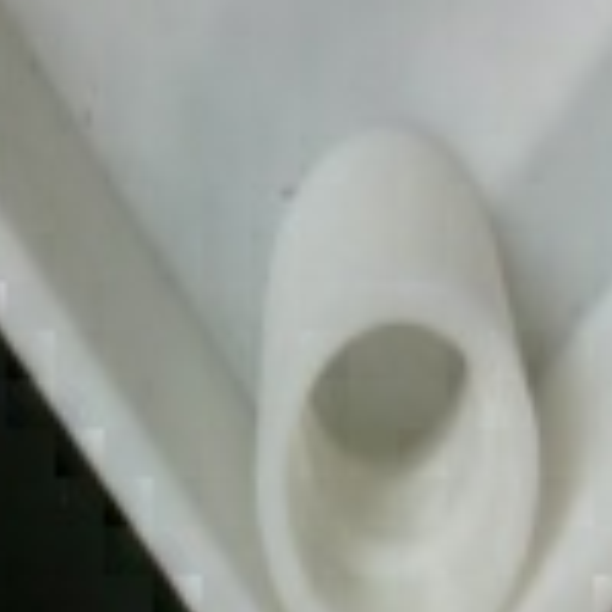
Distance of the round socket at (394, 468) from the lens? Its depth is about 13.5 cm.
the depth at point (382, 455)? Looks like 13.8 cm.
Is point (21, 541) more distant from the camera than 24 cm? No.
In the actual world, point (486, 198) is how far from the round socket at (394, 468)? Close to 2.4 cm.
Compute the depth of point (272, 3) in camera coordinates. Approximately 12.4 cm.
